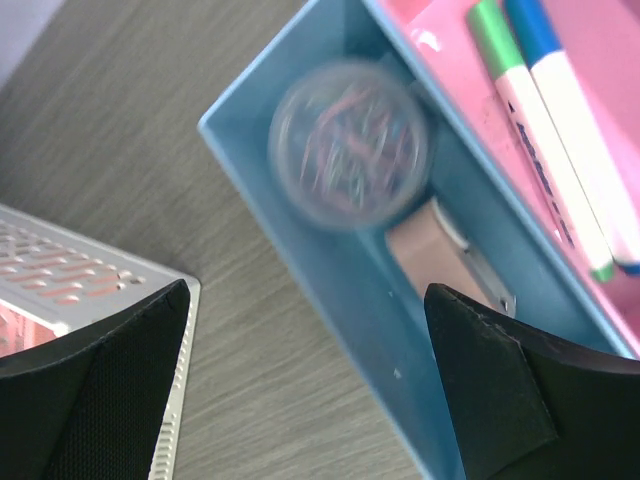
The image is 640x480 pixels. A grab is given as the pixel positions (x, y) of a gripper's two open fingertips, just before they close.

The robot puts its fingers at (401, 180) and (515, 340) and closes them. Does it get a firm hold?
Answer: No

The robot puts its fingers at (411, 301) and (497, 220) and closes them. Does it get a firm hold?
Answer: Yes

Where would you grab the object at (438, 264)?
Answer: [[408, 293], [500, 234]]

